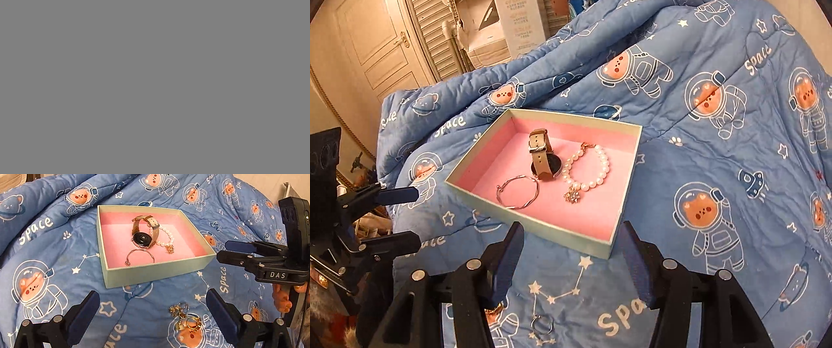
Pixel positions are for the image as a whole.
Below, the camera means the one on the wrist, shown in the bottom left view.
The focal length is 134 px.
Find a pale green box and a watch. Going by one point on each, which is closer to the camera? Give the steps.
Pale green box: at (153, 272), depth ≈ 19.1 cm
Watch: at (143, 236), depth ≈ 26.9 cm
Compare the depths: 19.1 < 26.9
Answer: pale green box
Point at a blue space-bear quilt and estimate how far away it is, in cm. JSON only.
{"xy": [45, 241], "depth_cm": 16.6}
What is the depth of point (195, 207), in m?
0.417
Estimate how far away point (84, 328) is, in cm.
7.2
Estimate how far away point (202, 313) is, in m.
0.196
